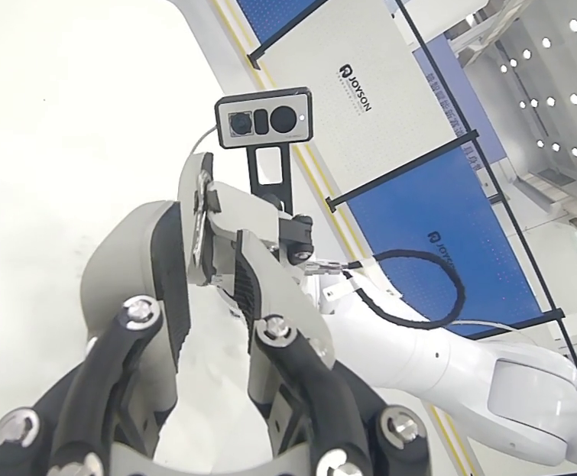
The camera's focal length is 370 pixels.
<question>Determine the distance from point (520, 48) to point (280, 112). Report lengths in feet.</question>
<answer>24.7 feet or so.</answer>
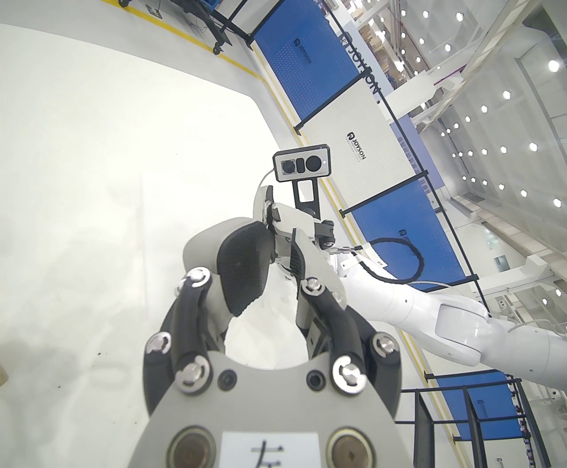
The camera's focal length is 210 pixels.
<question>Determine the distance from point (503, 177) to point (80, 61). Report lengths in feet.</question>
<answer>24.0 feet or so.</answer>
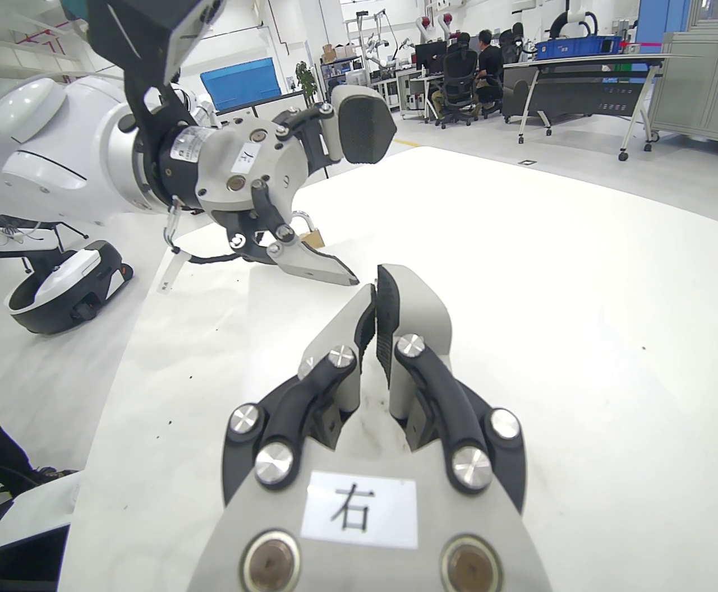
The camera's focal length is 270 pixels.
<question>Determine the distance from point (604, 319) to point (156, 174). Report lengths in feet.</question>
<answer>1.0 feet or so.</answer>
